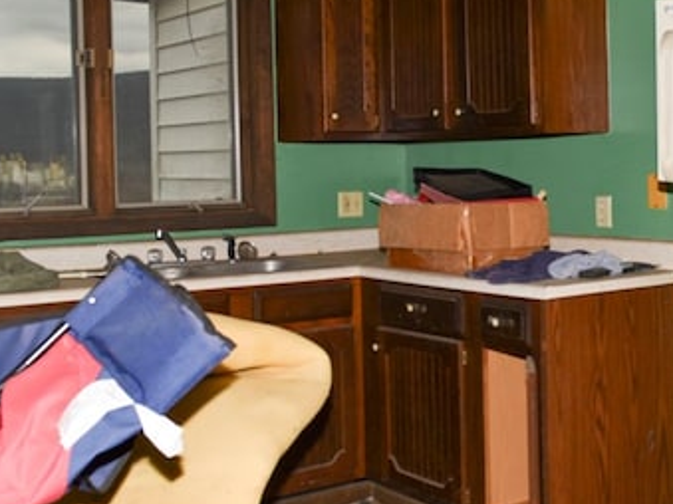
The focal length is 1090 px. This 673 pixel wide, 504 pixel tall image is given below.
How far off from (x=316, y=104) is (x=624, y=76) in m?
1.25

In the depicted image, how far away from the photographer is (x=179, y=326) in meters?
1.30

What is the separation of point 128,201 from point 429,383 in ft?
4.76

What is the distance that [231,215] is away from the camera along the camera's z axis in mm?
4512

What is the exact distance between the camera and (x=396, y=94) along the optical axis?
172 inches

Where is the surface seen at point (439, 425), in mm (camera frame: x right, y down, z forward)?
(359, 606, 3768)

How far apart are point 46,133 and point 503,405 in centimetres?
200

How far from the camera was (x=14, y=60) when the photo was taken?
165 inches

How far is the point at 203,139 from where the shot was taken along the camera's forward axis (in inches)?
181

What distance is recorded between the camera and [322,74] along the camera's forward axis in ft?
14.3

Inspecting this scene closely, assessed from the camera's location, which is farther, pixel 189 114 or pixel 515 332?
pixel 189 114

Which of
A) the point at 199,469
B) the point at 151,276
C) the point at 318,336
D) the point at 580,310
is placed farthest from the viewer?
the point at 318,336

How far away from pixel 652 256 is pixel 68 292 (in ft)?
6.36

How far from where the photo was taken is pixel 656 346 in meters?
3.54

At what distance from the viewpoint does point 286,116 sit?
4.53 m

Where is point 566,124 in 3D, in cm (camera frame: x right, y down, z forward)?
(79, -44, 370)

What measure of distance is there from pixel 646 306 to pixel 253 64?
6.47ft

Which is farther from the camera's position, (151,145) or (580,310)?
(151,145)

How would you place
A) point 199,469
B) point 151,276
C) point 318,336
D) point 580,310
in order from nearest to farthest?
point 151,276
point 199,469
point 580,310
point 318,336

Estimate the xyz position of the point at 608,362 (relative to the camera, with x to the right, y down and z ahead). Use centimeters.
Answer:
(87, 35, 341)

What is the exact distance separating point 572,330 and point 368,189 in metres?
1.72

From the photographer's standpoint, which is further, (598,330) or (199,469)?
(598,330)

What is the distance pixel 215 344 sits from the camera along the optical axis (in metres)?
1.29
